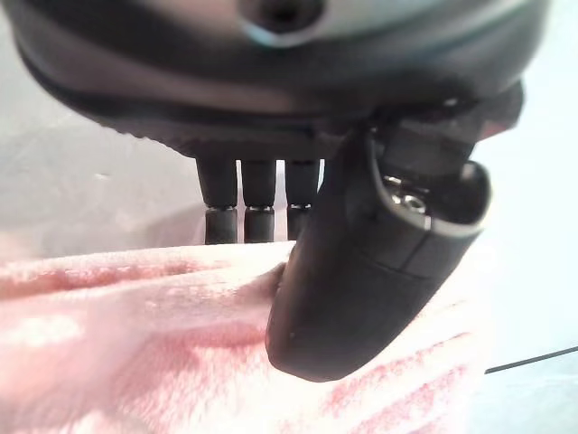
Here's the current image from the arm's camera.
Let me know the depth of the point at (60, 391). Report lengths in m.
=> 0.115 meters.
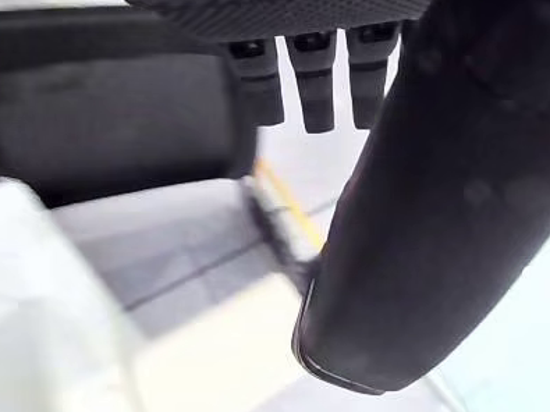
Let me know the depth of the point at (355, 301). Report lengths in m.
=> 0.074 meters.
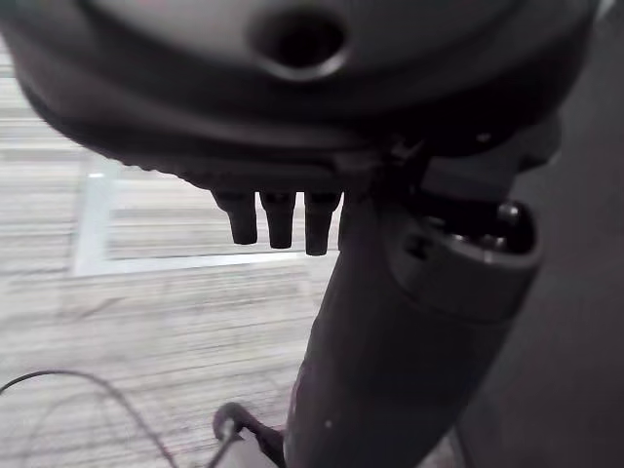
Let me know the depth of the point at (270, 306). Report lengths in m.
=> 0.630 meters.
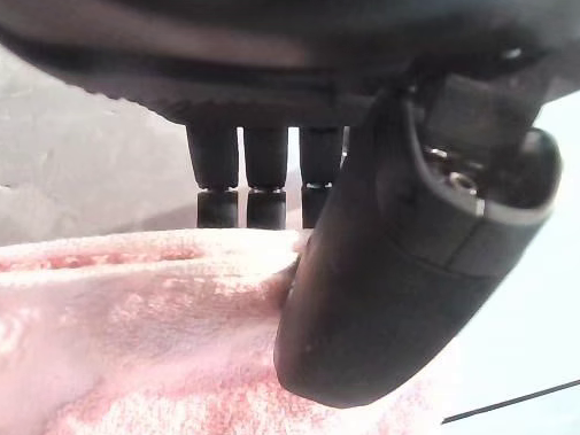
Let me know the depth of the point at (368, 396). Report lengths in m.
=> 0.080 meters.
